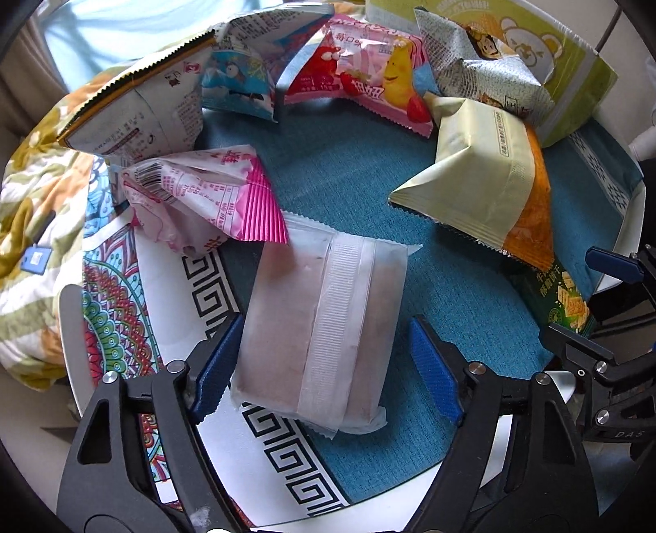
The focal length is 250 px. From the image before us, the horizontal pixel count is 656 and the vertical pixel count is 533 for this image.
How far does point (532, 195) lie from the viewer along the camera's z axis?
89 millimetres

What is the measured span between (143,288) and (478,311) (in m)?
0.200

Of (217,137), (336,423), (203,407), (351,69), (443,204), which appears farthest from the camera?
(217,137)

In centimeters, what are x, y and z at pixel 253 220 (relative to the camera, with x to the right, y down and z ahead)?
(-3.0, -1.2, 9.9)

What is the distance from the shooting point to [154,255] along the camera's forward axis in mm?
136

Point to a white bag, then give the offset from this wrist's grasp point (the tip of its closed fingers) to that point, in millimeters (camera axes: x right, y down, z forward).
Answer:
(140,111), offset (-98, -108, -41)

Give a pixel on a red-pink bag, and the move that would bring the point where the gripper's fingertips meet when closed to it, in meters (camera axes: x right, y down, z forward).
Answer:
[360, 77], offset (0.022, -0.149, 0.006)

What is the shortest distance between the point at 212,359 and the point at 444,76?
0.685ft

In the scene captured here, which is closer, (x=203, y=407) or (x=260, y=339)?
(x=203, y=407)

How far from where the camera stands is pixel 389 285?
9.9 centimetres

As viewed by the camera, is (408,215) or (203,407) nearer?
(203,407)

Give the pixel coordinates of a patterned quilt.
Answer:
(24, 196)

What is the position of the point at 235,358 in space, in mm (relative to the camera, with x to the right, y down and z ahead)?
(-37, 43, 91)

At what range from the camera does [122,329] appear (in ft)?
0.387

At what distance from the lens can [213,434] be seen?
3.89 inches

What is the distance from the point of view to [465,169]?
0.097 m

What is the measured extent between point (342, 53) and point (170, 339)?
20.6 cm

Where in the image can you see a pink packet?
(206, 201)

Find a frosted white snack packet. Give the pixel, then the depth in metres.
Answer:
(324,323), 0.090 metres

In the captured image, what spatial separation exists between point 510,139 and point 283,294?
132 mm

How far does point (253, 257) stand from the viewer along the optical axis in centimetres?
13.4

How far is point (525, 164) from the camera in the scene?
8.8cm
